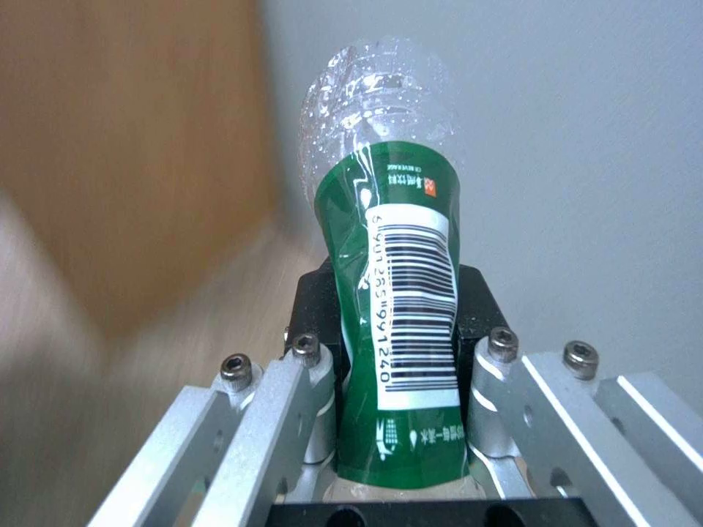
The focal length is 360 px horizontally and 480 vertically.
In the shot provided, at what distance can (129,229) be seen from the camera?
1.370 feet

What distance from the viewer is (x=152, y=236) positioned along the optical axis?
1.456 feet

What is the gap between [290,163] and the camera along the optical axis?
1.832 ft

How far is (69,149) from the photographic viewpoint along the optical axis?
336 millimetres

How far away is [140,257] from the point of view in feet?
1.451

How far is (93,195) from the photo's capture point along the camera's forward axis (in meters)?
0.369

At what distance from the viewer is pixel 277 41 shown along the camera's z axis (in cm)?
45.8

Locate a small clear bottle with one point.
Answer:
(399,293)

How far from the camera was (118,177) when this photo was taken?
0.381 meters
